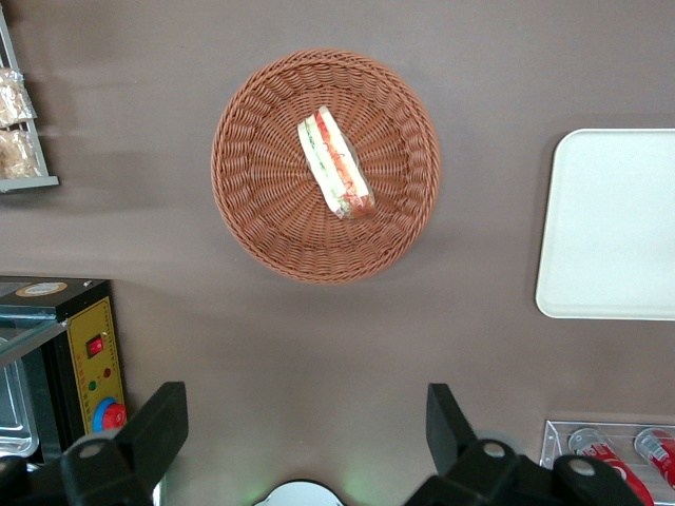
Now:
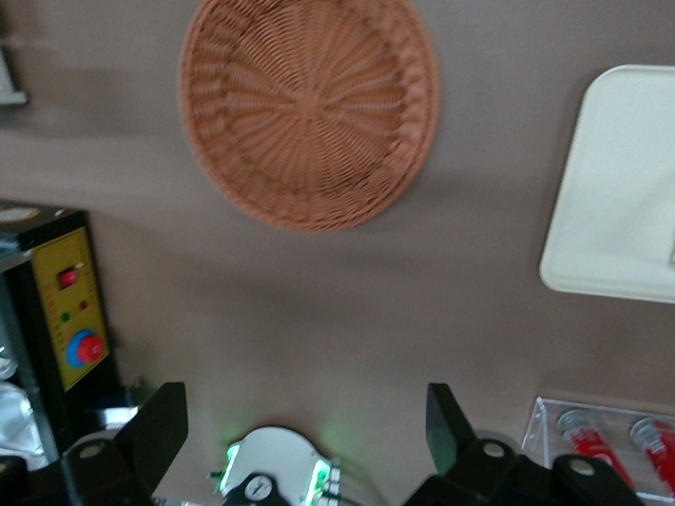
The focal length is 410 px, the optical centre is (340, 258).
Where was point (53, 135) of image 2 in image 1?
[81, 212]
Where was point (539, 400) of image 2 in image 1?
[549, 422]
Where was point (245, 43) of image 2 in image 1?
[267, 124]
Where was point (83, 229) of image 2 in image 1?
[108, 298]
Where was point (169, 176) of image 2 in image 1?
[193, 242]
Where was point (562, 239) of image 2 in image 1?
[551, 273]
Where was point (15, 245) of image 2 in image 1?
[53, 317]
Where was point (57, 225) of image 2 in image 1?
[86, 295]
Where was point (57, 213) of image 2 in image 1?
[85, 284]
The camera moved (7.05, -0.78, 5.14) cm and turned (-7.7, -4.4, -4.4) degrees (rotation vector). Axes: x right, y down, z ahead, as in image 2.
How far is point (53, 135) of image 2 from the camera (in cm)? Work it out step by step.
Same point in image 1: (81, 212)
Lens distortion: small
With the camera's turn undone = (81, 212) rotated by (7.7, 4.4, 4.4) degrees = (123, 140)
Disparity in x = 123 - 53 = 70 px
Pixels from centre = 123 - 340 = -217 px
Depth = (focal length * move right - pixels from centre * move ahead) / disparity = (410 * 7.05 - (-217) * 5.14) / 70 = (2890.5 - (-1115.38)) / 70 = 4005.88 / 70 = 57.2 cm
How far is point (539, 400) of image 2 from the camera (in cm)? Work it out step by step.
Same point in image 1: (549, 422)
Lens distortion: small
With the camera's turn undone = (549, 422) rotated by (7.7, 4.4, 4.4) degrees = (568, 383)
Disparity in x = 568 - 539 = 29 px
Pixels from centre = 568 - 340 = 228 px
Depth = (focal length * move right - pixels from centre * move ahead) / disparity = (410 * 7.05 - 228 * 5.14) / 29 = (2890.5 - 1171.92) / 29 = 1718.58 / 29 = 59.3 cm
